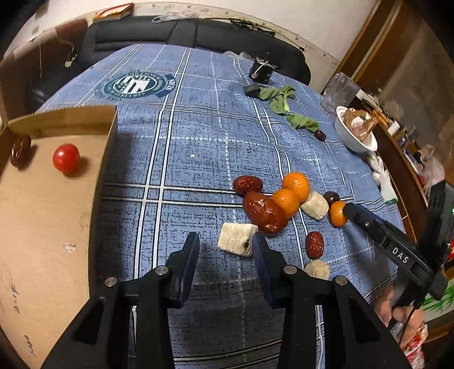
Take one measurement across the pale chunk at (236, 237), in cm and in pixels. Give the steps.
True size ≈ 2.5 cm
Edges: (232, 253), (241, 223)
Size in pixels = √((241 - 232)² + (253 - 223)²) = 31 px
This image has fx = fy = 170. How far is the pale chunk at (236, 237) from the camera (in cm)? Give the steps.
Distance from the camera = focal length · true size / size in pixels = 170 · 2.5 / 31 = 13.7 cm
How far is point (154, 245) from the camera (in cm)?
12.9
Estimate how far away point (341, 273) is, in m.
0.162
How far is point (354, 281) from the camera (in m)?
0.162
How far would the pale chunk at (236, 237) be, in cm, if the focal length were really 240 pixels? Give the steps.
Distance from the camera = focal length · true size / size in pixels = 240 · 2.5 / 31 = 19.4 cm
